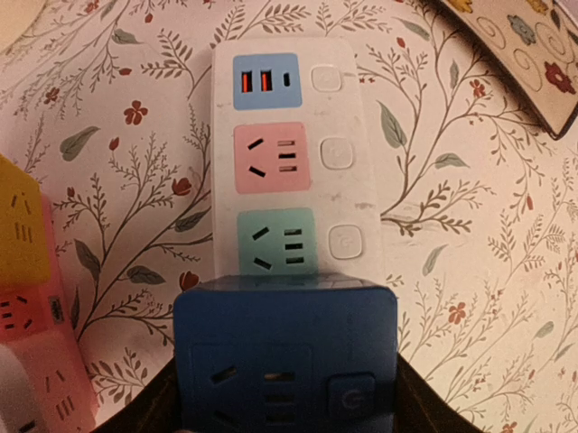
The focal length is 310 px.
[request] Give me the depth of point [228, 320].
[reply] 7.2 centimeters.
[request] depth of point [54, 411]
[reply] 8.6 centimeters.
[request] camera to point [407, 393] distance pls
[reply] 7.1 centimeters.
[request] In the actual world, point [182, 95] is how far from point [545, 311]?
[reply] 29.9 centimeters.
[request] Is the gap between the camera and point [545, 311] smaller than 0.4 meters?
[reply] Yes.
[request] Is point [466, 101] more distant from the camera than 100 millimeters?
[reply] Yes.
